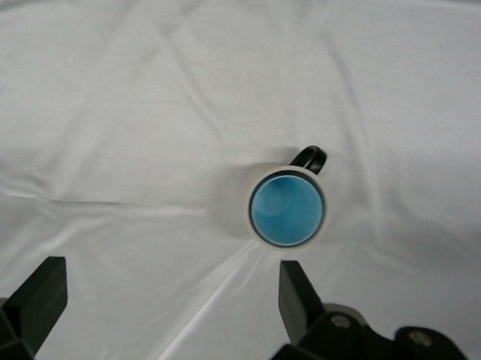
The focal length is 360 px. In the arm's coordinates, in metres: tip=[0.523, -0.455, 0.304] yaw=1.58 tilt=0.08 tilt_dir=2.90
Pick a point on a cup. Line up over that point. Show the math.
Cup: at (284, 196)
Going straight down, the gripper lands at: (184, 184)
Offset right in the picture ≈ 0.124 m
Offset up in the picture ≈ -0.015 m
Picture right, in the arm's axes = (cos(yaw), sin(yaw)) = (cos(1.58), sin(1.58)) = (-0.009, 1.000)
Picture up, in the arm's axes = (-sin(yaw), cos(yaw)) = (-1.000, -0.009)
Move = offset right × picture right + offset up × picture up = 0.124 × (-0.009, 1.000) + (-0.015) × (-1.000, -0.009) = (0.014, 0.124) m
Target = tip + move = (0.523, -0.455) + (0.014, 0.124) = (0.537, -0.331) m
Length of the move = √(0.014² + 0.124²) = 0.125 m
Lined up already (within 0.02 m)? 0.125 ≥ 0.02, so no
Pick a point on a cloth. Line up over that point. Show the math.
Cloth: at (109, 67)
Going straight down, the gripper lands at: (184, 184)
Offset right in the picture ≈ -0.095 m
Offset up in the picture ≈ 0.153 m
Picture right, in the arm's axes = (cos(yaw), sin(yaw)) = (cos(1.58), sin(1.58)) = (-0.009, 1.000)
Picture up, in the arm's axes = (-sin(yaw), cos(yaw)) = (-1.000, -0.009)
Move = offset right × picture right + offset up × picture up = -0.095 × (-0.009, 1.000) + 0.153 × (-1.000, -0.009) = (-0.152, -0.096) m
Target = tip + move = (0.523, -0.455) + (-0.152, -0.096) = (0.371, -0.551) m
Length of the move = √((-0.152)² + (-0.096)²) = 0.180 m
Lined up already (within 0.02 m)? 0.180 ≥ 0.02, so no
